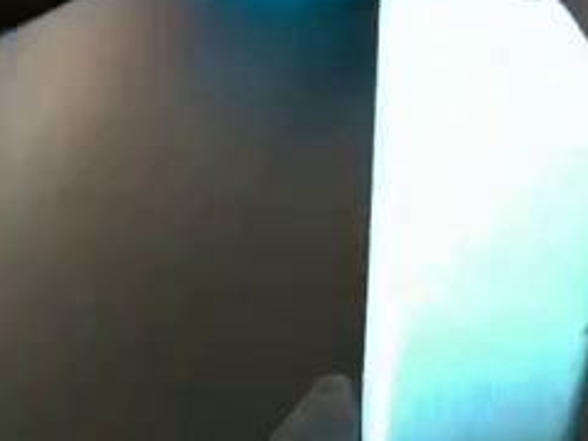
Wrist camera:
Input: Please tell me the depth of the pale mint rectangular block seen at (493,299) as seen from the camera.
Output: ~57 millimeters
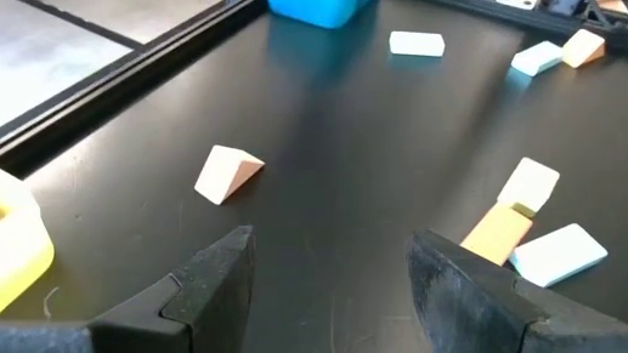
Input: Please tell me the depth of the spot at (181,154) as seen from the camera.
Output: ~352 millimeters
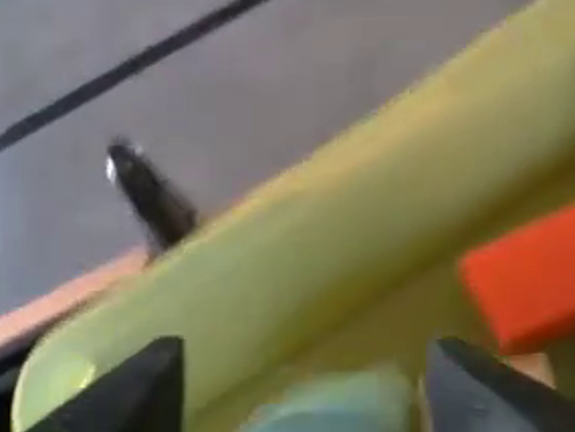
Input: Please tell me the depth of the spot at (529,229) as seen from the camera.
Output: ~176 millimeters
